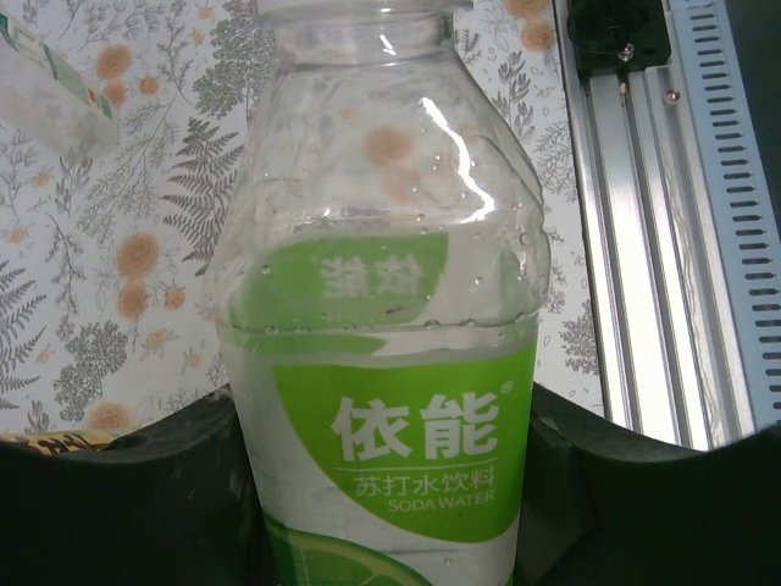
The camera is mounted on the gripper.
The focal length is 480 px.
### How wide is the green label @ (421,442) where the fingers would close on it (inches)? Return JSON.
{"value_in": 1.4}

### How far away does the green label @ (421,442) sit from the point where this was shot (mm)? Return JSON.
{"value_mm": 76}

